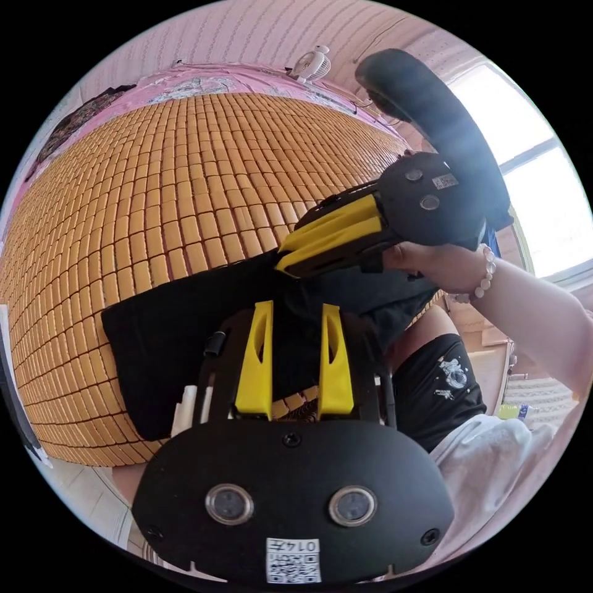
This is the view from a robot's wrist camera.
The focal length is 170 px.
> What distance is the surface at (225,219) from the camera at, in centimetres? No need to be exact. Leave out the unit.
21
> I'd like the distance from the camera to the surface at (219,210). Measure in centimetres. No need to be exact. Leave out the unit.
21
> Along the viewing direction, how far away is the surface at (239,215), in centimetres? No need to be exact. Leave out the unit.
22
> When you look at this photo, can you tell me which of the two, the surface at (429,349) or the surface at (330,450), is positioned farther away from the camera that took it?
surface at (429,349)
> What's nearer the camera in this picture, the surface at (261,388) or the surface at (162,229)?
surface at (261,388)
